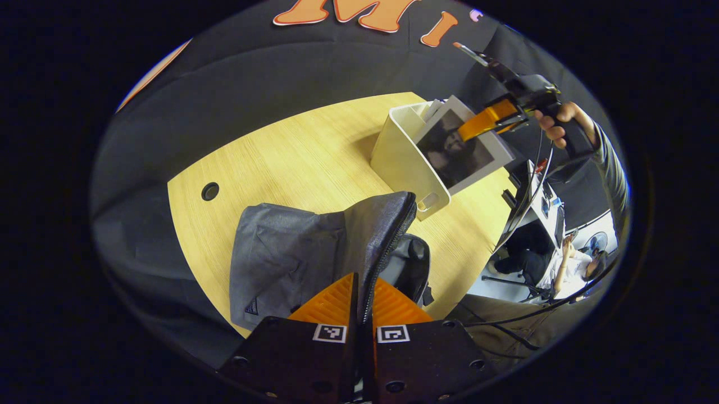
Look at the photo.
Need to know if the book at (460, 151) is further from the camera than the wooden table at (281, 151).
no
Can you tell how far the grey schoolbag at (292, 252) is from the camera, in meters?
The camera is 0.318 m from the grey schoolbag at (292, 252).
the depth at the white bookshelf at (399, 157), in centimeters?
37.2 cm from the camera.
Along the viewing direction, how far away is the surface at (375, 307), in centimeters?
9.2 cm from the camera.
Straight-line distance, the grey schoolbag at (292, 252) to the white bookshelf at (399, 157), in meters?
It comes to 0.315 m.
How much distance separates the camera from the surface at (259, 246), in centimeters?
I'd say 30.6 cm.
